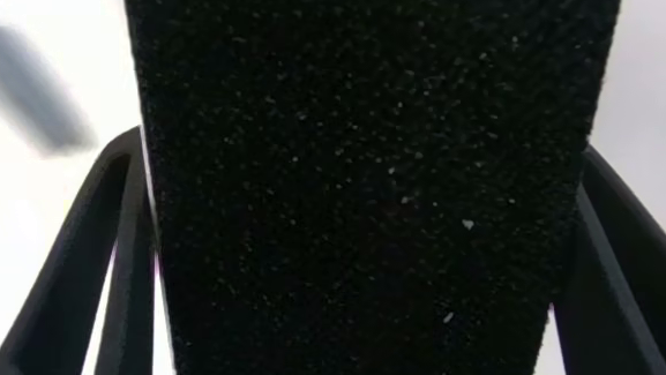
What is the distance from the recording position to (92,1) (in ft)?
1.250

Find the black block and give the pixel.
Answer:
(372, 162)

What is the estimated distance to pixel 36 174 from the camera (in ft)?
1.448

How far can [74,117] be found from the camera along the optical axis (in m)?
0.413

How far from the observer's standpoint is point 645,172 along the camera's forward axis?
0.998ft

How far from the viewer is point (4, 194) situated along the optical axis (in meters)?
0.460

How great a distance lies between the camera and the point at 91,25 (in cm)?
38.7

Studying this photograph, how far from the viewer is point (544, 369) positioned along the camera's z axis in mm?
348

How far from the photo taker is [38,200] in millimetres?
449
